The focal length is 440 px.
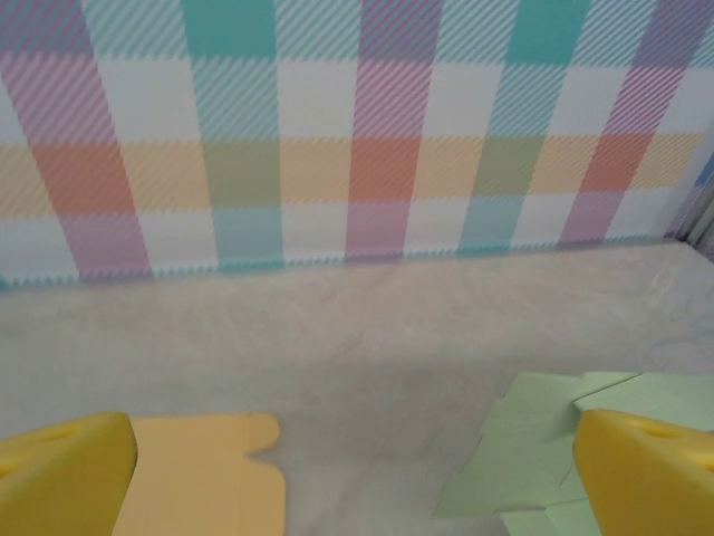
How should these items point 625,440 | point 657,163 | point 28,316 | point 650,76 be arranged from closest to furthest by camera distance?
point 625,440 < point 28,316 < point 650,76 < point 657,163

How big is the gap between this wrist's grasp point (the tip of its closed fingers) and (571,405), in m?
0.157

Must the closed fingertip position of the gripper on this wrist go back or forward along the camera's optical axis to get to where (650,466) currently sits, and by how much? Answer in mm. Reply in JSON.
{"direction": "back", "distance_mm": 21}

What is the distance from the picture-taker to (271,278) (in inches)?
22.43

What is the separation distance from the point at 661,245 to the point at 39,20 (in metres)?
0.859

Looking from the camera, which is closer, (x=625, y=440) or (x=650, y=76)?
(x=625, y=440)

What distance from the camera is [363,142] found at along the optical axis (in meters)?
0.533

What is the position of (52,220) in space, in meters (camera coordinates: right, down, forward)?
(-0.350, -0.057, 0.510)

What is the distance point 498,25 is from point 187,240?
0.449 m

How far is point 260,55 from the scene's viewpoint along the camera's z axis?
0.452 m

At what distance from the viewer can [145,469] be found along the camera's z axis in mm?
361

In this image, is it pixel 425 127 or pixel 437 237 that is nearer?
pixel 425 127

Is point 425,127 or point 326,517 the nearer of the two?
point 326,517

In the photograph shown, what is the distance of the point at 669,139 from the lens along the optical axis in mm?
626

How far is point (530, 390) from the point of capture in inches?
7.61

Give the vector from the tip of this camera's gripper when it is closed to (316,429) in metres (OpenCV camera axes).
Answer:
(-0.033, 0.112, 0.311)

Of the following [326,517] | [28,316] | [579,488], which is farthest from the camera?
[28,316]

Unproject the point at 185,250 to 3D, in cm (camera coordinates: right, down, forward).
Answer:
(-21.5, -2.4, 57.1)

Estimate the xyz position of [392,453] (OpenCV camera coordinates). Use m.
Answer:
(0.037, 0.165, 0.390)

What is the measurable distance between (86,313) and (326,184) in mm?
320

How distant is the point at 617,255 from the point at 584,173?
0.140 metres

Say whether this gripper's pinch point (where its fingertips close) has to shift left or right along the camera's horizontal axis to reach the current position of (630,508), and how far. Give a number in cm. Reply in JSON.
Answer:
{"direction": "right", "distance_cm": 4.9}

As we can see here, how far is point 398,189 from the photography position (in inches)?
22.90

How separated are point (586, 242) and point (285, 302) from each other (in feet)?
1.652

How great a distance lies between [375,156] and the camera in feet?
1.797

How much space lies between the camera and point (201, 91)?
1.513 ft

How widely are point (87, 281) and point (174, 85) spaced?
0.905 feet
